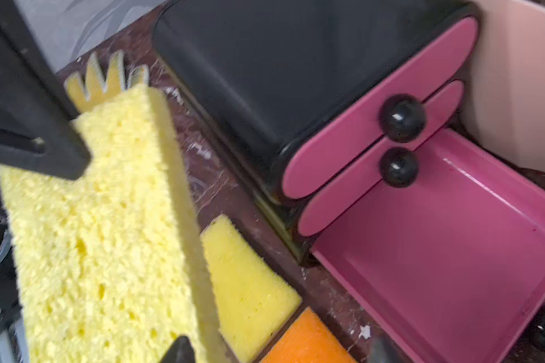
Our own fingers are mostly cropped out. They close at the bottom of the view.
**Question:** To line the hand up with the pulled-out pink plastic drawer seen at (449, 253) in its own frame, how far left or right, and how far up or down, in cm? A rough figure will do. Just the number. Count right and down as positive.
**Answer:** (+15, +15)

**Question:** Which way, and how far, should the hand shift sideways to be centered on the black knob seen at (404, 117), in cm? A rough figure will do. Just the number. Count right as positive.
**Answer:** +8

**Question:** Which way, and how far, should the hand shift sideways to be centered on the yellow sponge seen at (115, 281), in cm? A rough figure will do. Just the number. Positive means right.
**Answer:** -6

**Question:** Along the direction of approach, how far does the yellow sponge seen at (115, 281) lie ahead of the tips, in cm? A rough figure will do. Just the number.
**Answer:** 4

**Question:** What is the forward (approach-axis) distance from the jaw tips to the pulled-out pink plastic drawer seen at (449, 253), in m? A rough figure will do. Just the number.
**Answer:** 0.19

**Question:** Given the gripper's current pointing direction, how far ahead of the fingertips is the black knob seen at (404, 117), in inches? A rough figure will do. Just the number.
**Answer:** 6

